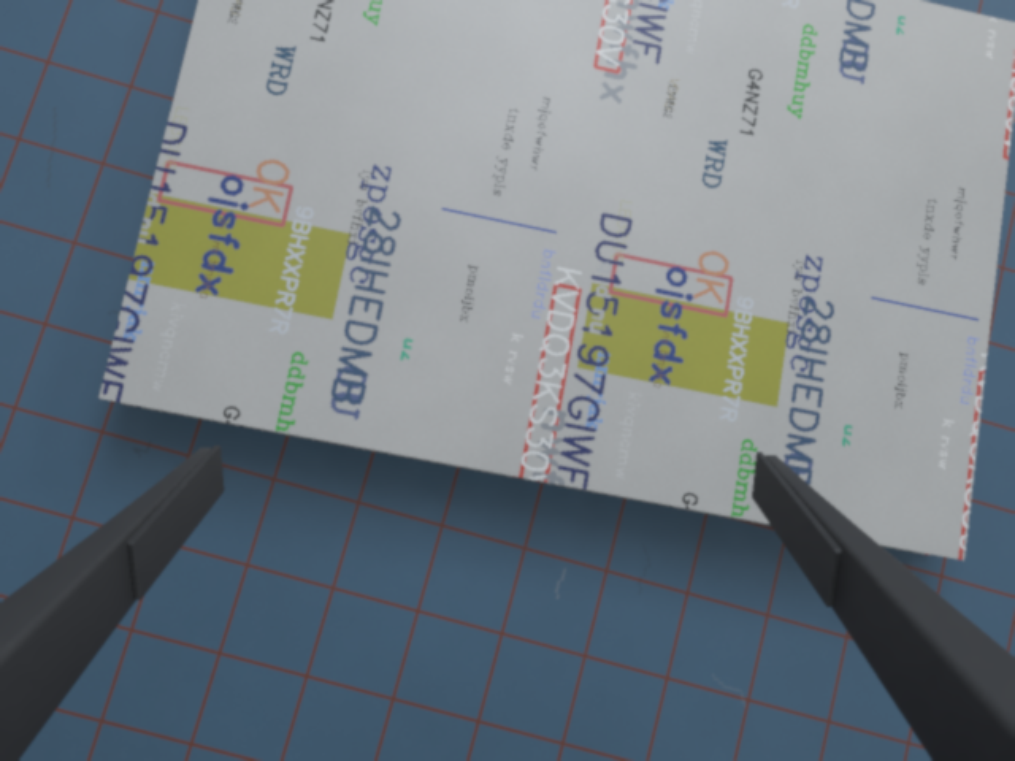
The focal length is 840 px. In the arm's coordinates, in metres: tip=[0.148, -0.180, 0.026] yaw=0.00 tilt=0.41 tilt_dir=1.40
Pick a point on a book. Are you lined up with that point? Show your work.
Book: pixel (590, 243)
Where the gripper would land: (472, 473)
Gap right in the picture: about 0.027 m
Gap up in the picture: about 0.057 m
Picture right, in the arm's axes = (cos(yaw), sin(yaw)) = (cos(0.00), sin(0.00)) = (1.000, 0.000)
Picture up, in the arm's axes = (-sin(yaw), cos(yaw)) = (0.000, 1.000)
Move = gap right * picture right + gap up * picture up = 0.027 * (1.000, 0.000) + 0.057 * (0.000, 1.000) = (0.027, 0.057) m
Goal = tip + move = (0.148, -0.180) + (0.027, 0.057) = (0.175, -0.123) m
Distance to move = sqrt(0.027^2 + 0.057^2) = 0.063 m
Lined up (within 0.02 m)? 0.063 >= 0.02, so no
